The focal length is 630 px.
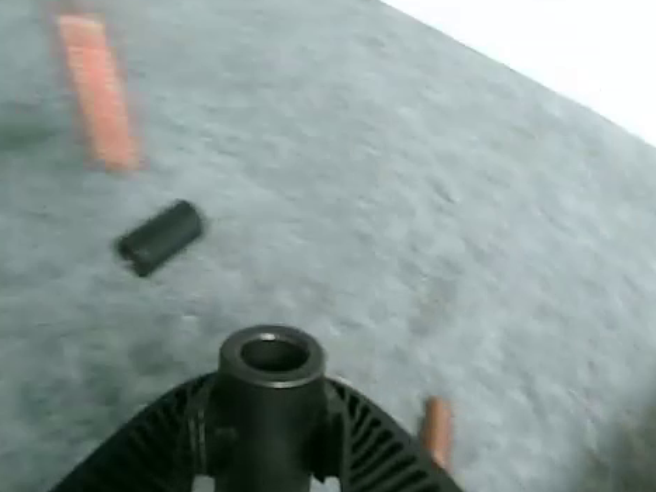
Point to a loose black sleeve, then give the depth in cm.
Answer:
[160, 235], 23.6 cm

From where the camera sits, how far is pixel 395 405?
22.8cm

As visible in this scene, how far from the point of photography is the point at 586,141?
403 millimetres

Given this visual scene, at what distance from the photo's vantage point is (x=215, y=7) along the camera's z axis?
1.298 feet

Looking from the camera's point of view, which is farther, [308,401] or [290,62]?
[290,62]

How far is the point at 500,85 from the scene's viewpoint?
0.424 meters

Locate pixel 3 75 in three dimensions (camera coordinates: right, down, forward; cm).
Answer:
(-15.2, -8.0, 29.6)

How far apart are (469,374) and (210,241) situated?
0.117 metres

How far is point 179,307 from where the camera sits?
9.09 inches

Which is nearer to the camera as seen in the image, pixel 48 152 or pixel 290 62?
pixel 48 152

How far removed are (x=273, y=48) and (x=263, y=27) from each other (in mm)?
24

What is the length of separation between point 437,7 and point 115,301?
333 millimetres

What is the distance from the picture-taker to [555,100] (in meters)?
0.430

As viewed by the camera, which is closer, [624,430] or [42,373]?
[42,373]

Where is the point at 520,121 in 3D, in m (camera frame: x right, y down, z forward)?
(0.118, -0.076, 0.398)

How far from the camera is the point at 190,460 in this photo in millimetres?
102

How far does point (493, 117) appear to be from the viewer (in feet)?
1.291

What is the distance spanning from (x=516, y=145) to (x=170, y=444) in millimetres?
321
